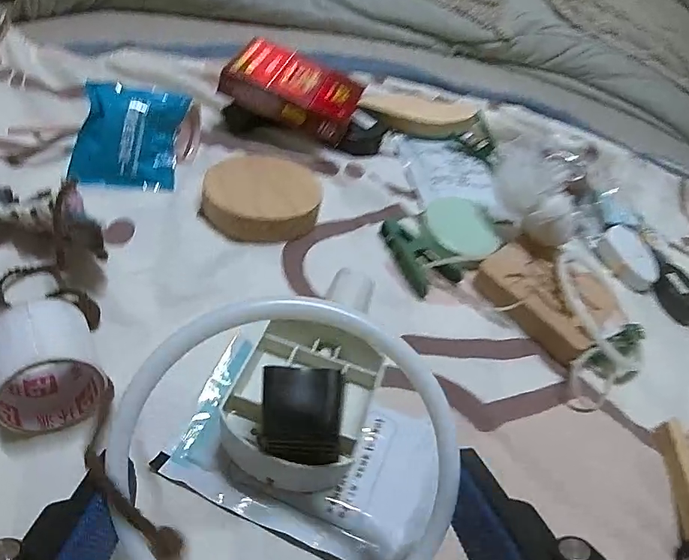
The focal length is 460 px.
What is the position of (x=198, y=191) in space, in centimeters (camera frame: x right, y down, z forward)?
(-8.4, -5.4, 25.9)

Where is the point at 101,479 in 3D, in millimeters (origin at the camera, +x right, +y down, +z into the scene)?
(-55, 45, 88)

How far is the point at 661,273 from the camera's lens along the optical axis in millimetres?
297

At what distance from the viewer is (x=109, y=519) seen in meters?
0.087

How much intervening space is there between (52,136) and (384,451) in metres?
0.290

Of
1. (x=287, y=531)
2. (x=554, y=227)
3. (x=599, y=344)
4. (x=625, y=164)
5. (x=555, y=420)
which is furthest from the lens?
(x=625, y=164)

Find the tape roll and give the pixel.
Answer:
(41,372)

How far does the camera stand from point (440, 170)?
0.315m

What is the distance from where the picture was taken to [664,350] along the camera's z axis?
25.4 cm

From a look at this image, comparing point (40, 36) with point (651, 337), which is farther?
point (40, 36)

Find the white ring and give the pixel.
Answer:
(449, 437)

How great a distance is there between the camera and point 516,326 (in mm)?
234

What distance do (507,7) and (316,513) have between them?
758 millimetres

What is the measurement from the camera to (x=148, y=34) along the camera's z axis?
45.4 centimetres

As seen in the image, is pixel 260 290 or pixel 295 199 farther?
pixel 295 199

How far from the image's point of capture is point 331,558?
13.5 cm

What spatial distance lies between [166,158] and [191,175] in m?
0.019

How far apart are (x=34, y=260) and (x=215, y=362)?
107mm

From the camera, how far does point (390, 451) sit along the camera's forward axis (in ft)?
0.536
